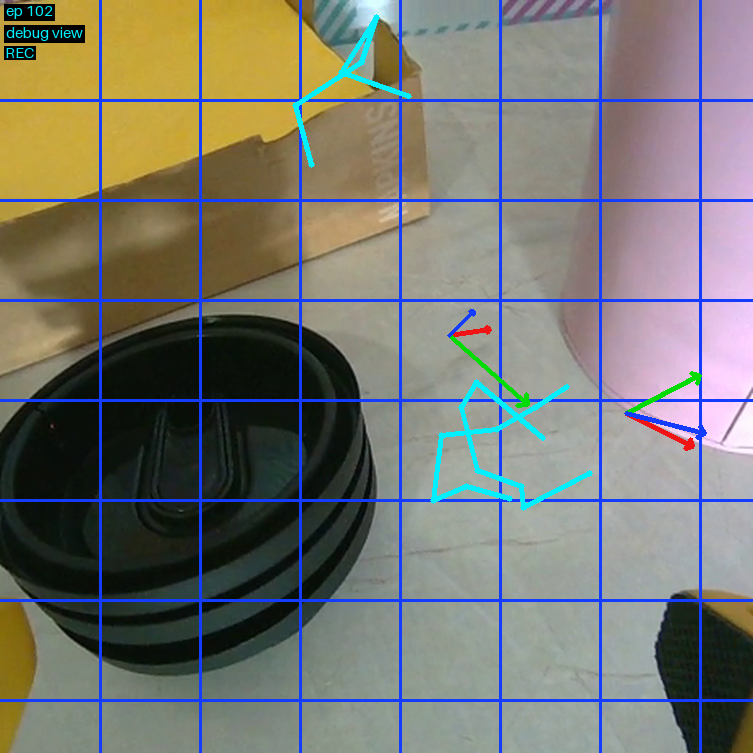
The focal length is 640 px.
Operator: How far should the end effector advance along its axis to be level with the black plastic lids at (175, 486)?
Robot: Roughly 6.3 cm.
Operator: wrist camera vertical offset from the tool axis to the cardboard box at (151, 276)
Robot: Up: 0.9 cm.
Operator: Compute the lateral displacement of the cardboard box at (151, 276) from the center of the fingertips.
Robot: Left: 6.9 cm.
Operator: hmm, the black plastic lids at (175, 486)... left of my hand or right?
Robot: Left.
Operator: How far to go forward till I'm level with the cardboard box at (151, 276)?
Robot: Roughly 15.5 cm.
